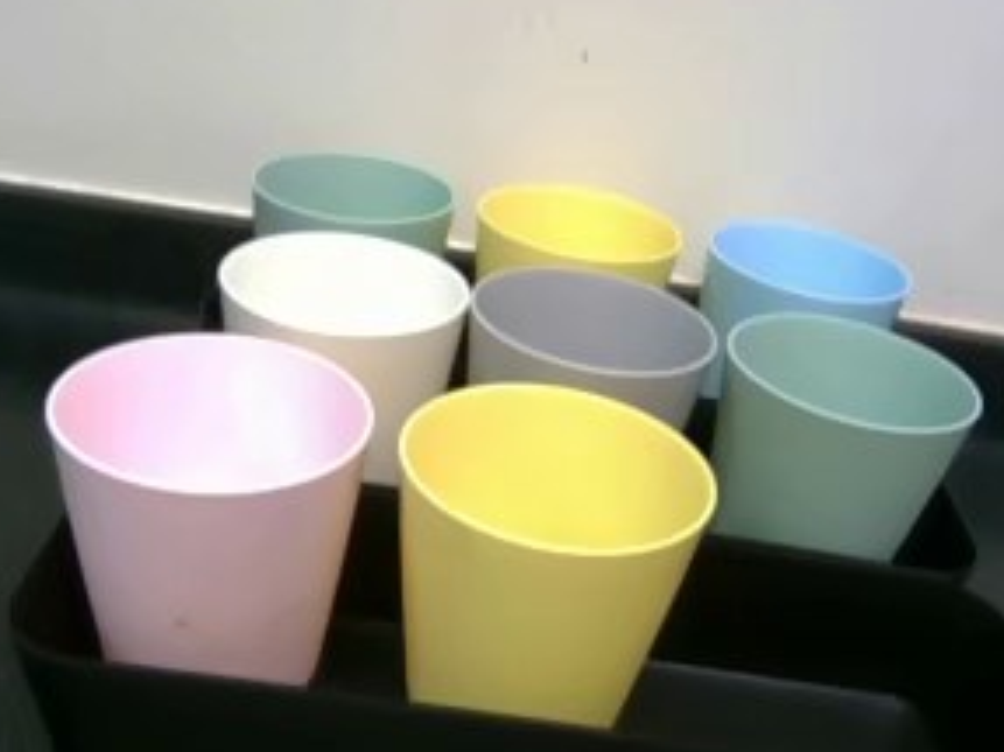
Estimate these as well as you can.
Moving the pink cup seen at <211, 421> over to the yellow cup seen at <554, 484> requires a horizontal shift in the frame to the right.
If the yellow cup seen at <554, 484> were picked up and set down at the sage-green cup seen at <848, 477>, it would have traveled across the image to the right.
